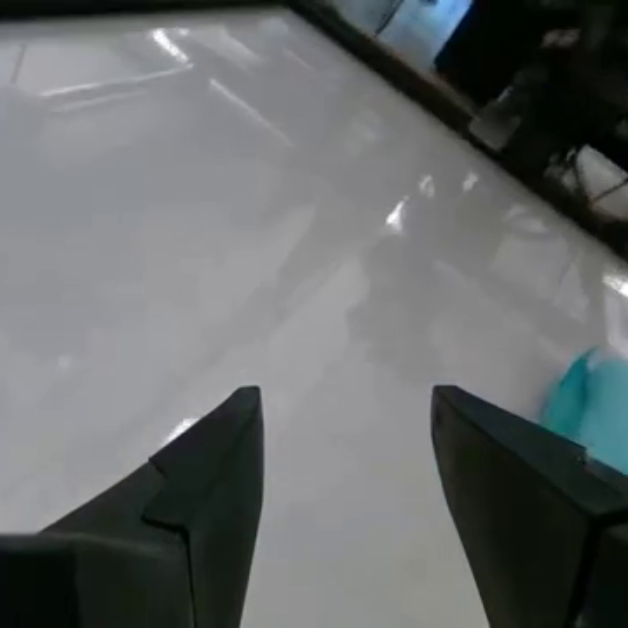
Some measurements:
Distance from the end of the fingers to the towel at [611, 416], please. No need to be exact. 12 inches
